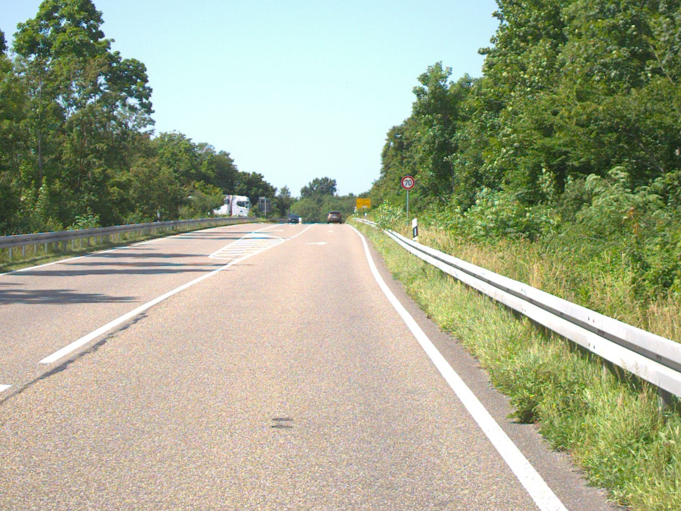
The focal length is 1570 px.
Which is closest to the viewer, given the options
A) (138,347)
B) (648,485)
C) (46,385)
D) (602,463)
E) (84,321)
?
(648,485)

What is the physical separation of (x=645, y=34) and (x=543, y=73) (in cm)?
847

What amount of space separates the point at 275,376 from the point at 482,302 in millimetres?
6741

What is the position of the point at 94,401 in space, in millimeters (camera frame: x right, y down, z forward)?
(-1952, 1145, 12443)

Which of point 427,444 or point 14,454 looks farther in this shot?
point 427,444

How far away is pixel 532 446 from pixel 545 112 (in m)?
40.4

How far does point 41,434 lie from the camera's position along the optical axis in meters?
10.6

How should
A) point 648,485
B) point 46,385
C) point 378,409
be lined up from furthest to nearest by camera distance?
point 46,385, point 378,409, point 648,485

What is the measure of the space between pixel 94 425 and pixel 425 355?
5.94 m

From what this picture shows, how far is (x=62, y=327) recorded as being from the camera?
19.5m

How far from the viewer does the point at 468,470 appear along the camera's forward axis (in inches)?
368

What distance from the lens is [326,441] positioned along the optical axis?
1046cm

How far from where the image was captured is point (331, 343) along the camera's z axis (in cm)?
1764

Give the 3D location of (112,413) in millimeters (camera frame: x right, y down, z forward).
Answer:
(-1691, 1161, 11663)

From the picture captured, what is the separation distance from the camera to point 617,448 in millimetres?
9222

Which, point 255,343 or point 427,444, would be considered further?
point 255,343

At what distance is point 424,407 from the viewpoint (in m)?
12.2

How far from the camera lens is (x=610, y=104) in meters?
42.3

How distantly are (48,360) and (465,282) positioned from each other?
449 inches

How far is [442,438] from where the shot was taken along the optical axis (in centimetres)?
1056

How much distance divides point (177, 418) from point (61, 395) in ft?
5.69

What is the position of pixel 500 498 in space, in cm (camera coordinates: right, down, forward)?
(87, 131, 852)

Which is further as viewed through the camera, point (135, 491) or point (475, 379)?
point (475, 379)
